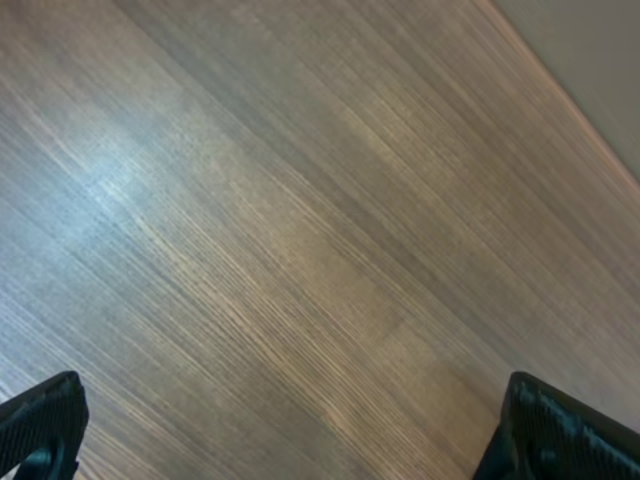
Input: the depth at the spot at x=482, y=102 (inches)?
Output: Around 15.7 in.
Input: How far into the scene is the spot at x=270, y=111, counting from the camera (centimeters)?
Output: Around 33.2 cm.
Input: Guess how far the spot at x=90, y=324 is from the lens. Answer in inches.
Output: Around 10.9 in.
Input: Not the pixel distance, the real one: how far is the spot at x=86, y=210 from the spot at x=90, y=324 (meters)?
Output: Around 0.076 m.
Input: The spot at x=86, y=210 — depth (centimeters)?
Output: Around 28.3 cm.
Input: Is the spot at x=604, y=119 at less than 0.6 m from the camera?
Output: Yes.
